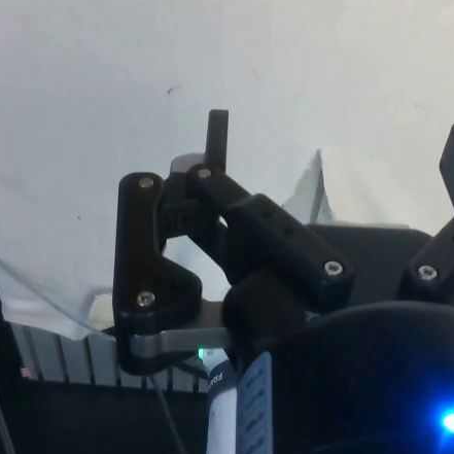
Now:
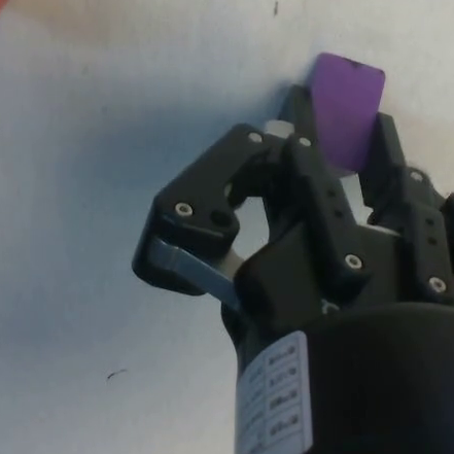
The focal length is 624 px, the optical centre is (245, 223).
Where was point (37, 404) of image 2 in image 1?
[125, 118]
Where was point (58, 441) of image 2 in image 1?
[137, 155]
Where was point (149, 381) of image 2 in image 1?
[198, 98]
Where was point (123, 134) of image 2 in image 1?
out of view
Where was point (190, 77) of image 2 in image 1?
out of view
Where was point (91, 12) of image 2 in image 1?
out of view
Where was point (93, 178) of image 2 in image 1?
out of view
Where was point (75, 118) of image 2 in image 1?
out of view
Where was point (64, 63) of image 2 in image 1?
out of view
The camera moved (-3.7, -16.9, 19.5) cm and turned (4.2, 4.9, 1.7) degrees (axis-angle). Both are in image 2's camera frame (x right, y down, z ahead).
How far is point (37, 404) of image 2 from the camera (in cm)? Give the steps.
Match in image 1: (125, 118)
Lens distortion: small
Without the rotation = (125, 118) rotated by (-4.2, -4.9, -1.7) degrees = (68, 167)
Disparity in y = 167 - 404 = -237 px
Pixels from centre = 167 - 223 = -56 px
Depth = (focal length · move down - pixels from centre · move ahead) / disparity = (624 · (-16.9) - (-56) · 19.5) / (-237) = (-10545.6 - (-1092)) / (-237) = -9453.6 / (-237) = 39.9 cm
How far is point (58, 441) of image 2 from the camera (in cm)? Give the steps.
Match in image 1: (137, 155)
Lens distortion: small
Without the rotation = (137, 155) rotated by (-4.2, -4.9, -1.7) degrees = (80, 204)
Disparity in y = 204 - 441 = -237 px
Pixels from centre = 204 - 223 = -19 px
Depth = (focal length · move down - pixels from centre · move ahead) / disparity = (624 · (-16.9) - (-19) · 19.5) / (-237) = (-10545.6 - (-370.5)) / (-237) = -10175.1 / (-237) = 42.9 cm
